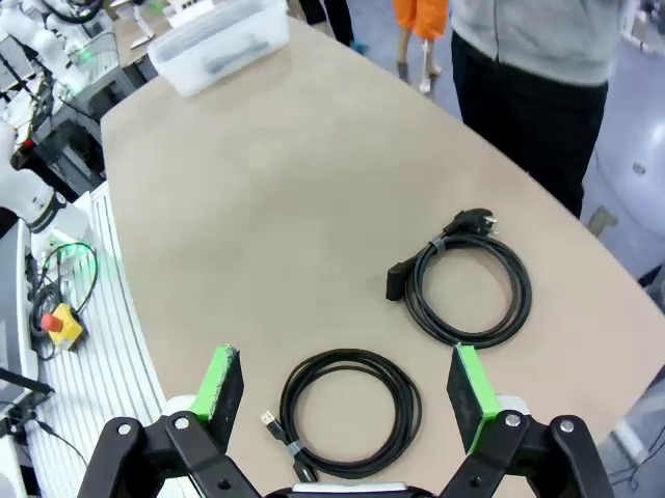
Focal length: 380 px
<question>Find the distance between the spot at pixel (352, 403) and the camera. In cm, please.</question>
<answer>40.4 centimetres.</answer>
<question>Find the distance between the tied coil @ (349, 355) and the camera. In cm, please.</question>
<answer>42.2 centimetres.</answer>
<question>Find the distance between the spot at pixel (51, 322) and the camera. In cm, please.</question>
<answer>63.2 centimetres.</answer>
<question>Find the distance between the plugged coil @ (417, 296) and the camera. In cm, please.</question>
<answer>42.4 centimetres.</answer>
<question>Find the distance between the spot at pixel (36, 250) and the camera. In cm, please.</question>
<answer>77.4 centimetres.</answer>
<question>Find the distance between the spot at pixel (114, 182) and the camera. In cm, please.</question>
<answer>69.9 centimetres.</answer>
